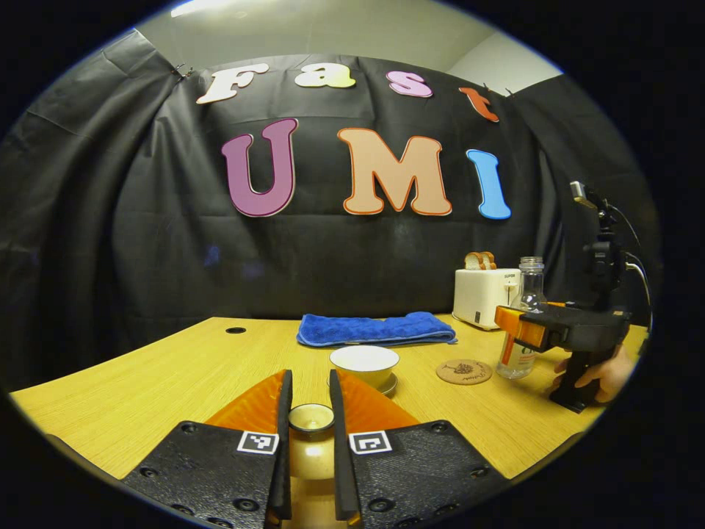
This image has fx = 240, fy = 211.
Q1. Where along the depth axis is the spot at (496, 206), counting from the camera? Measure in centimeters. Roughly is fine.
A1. 68 cm

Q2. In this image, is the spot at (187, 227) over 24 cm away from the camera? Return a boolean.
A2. true

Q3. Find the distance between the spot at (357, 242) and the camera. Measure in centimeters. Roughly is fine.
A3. 65 cm

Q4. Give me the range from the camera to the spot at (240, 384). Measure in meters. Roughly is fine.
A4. 0.26 m

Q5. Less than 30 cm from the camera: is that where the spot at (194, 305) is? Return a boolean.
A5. false

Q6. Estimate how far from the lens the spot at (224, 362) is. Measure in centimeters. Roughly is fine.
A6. 33 cm

